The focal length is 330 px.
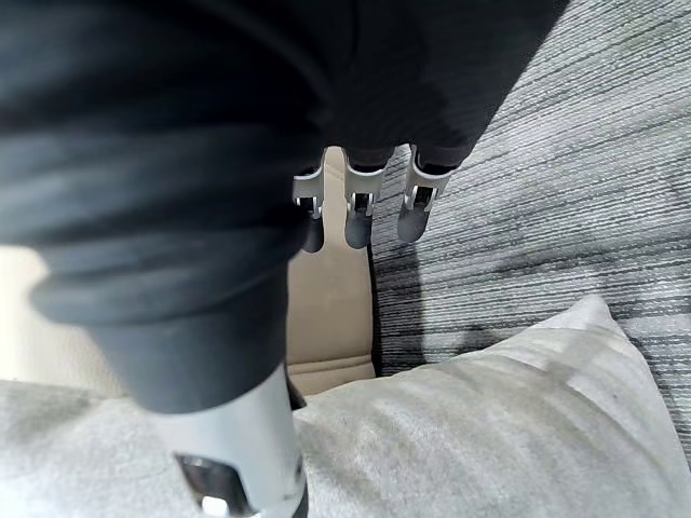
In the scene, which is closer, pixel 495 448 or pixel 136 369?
pixel 136 369

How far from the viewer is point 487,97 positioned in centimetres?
8.1

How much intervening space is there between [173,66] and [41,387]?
126mm

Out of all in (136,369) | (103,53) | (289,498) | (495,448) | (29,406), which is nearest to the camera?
(103,53)

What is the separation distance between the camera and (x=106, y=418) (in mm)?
105

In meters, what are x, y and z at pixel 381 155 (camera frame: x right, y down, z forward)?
(0.019, -0.049, 0.138)

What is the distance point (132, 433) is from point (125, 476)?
0.01m

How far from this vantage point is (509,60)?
6.9 cm

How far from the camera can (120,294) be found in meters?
0.05

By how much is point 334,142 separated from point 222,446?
0.251ft

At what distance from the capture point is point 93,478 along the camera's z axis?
0.09 meters

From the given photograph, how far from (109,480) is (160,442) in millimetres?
15

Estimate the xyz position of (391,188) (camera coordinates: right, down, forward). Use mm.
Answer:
(68, -106, 413)

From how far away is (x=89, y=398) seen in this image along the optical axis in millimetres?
112

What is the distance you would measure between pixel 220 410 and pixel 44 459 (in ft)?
0.24

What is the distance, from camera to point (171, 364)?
2.22 inches

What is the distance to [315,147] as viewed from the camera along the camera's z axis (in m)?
0.07

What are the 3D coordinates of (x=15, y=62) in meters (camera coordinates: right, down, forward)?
(-0.035, -0.023, 0.034)

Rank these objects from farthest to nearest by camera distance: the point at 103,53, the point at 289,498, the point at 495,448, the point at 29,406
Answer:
the point at 495,448 → the point at 29,406 → the point at 289,498 → the point at 103,53

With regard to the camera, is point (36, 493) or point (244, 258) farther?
point (36, 493)

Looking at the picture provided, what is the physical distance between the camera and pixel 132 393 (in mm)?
61

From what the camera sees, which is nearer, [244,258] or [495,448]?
[244,258]

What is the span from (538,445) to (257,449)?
0.483 ft
